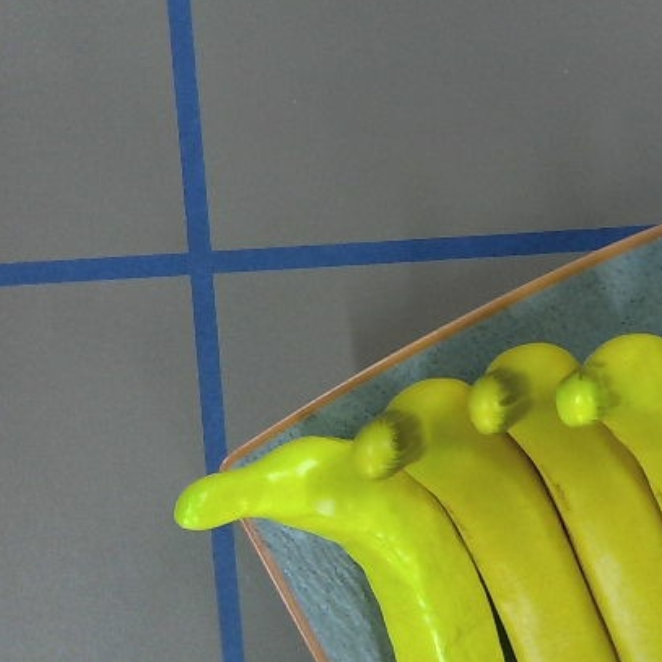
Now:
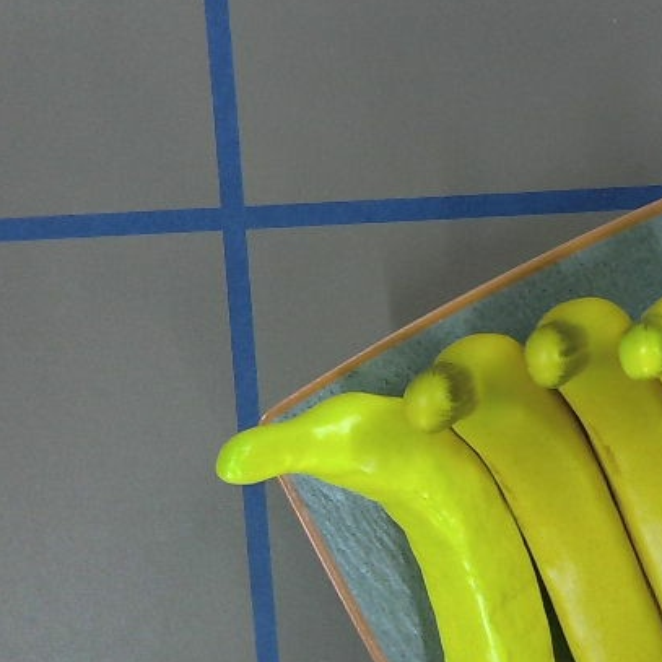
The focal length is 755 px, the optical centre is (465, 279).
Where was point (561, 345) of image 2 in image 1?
[501, 395]
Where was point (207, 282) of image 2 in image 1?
[175, 325]
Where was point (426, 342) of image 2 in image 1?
[383, 385]
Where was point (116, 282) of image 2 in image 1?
[86, 326]
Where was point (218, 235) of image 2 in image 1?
[186, 279]
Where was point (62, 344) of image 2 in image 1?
[34, 386]
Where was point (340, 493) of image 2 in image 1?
[301, 533]
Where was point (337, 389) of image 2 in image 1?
[297, 432]
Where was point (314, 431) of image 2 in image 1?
[270, 477]
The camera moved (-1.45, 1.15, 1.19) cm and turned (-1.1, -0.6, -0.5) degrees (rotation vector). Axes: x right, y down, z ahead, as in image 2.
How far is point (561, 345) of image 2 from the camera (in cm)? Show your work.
In image 1: (501, 395)
Lens distortion: small
Without the rotation = (501, 395) rotated by (1.1, 0.6, 0.5) degrees = (508, 381)
Shift in x = 508 − 561 = -53 px
Pixels from centre = 508 − 465 = 43 px
Depth = (focal length × move right − pixels from centre × move ahead) ÷ shift = (755 × (-1.45) − 43 × 1.19) ÷ (-53) = (-1094.75 − 51.17) ÷ (-53) = -1145.92 ÷ (-53) = 21.6 cm
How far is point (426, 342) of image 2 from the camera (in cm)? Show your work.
In image 1: (383, 385)
Lens distortion: small
Without the rotation = (383, 385) rotated by (1.1, 0.6, 0.5) degrees = (390, 369)
Shift in x = 390 − 426 = -36 px
Pixels from centre = 390 − 465 = -75 px
Depth = (focal length × move right − pixels from centre × move ahead) ÷ shift = (755 × (-1.45) − (-75) × 1.19) ÷ (-36) = (-1094.75 − (-89.25)) ÷ (-36) = -1005.5 ÷ (-36) = 27.9 cm
